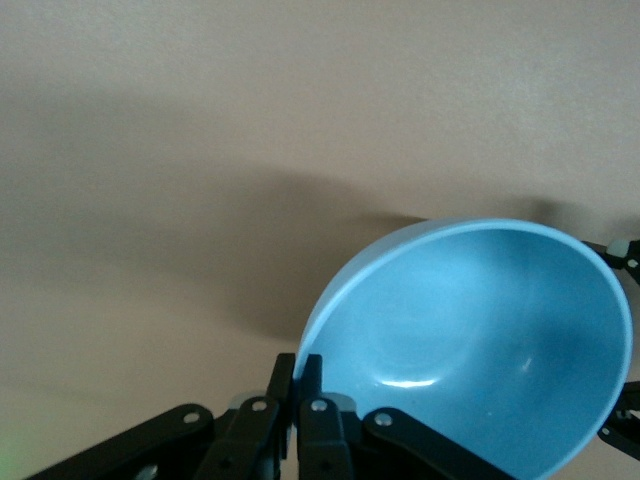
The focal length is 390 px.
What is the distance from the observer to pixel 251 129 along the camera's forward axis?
0.870 feet

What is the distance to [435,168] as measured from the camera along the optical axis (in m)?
0.273

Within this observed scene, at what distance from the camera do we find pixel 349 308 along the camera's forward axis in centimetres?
18.2

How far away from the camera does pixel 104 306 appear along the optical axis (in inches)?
12.24

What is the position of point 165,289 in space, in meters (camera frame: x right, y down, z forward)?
(-0.125, 0.036, 0.306)

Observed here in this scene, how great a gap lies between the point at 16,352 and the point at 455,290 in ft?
1.179

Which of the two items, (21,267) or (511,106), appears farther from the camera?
(21,267)

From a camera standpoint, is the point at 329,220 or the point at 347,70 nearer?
the point at 347,70

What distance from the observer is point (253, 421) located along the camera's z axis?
11.1 centimetres

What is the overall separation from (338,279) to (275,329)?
0.625 feet

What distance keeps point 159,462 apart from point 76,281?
0.259 m

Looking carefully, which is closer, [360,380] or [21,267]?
[360,380]

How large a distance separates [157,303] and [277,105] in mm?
181

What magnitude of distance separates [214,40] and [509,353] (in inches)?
9.92

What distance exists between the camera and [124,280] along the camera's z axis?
0.995ft

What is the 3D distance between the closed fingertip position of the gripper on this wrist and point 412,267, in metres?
0.074

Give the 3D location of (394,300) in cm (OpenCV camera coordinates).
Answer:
(3.4, 2.7, 18.7)

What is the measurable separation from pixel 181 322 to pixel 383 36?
25.9cm

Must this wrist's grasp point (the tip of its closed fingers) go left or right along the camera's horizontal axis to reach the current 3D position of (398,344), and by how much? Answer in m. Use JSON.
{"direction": "right", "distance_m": 0.048}

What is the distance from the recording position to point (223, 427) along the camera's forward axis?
0.115 metres

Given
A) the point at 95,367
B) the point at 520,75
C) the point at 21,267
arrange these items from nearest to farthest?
1. the point at 520,75
2. the point at 21,267
3. the point at 95,367

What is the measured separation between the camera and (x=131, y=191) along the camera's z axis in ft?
0.919

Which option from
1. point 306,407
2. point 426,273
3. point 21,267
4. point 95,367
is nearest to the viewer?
point 306,407

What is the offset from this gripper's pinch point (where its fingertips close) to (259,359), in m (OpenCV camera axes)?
(-0.043, 0.035, 0.162)

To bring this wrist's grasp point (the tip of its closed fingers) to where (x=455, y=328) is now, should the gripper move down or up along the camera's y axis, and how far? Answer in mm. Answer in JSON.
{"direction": "up", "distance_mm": 20}

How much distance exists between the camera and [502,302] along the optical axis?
7.26 inches

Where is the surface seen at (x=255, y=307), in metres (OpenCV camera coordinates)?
(-0.054, 0.050, 0.310)
